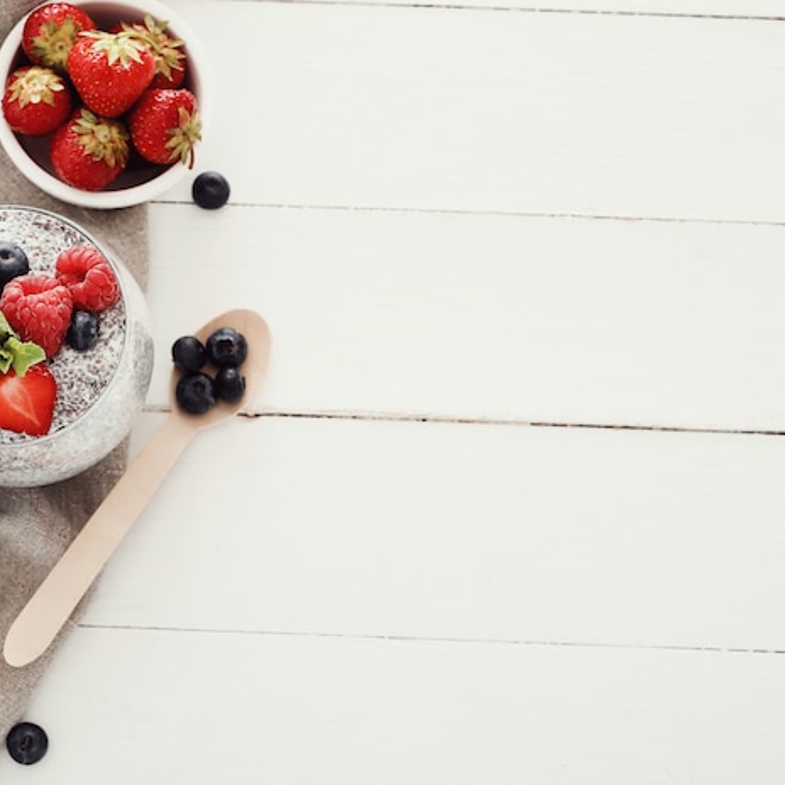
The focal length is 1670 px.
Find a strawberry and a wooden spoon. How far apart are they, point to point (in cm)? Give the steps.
Strawberry: pixel (110, 70), depth ≈ 61.7 cm
Wooden spoon: pixel (129, 499), depth ≈ 65.2 cm
Difference across the image ≈ 16.1 cm
Depth difference = 65.2 - 61.7 = 3.5 cm
Total distance = √(difference across the image² + depth difference²) = √(16.1² + 3.5²) = 16.5 cm
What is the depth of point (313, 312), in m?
0.69
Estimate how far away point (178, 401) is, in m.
0.66
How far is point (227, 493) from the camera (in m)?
0.68
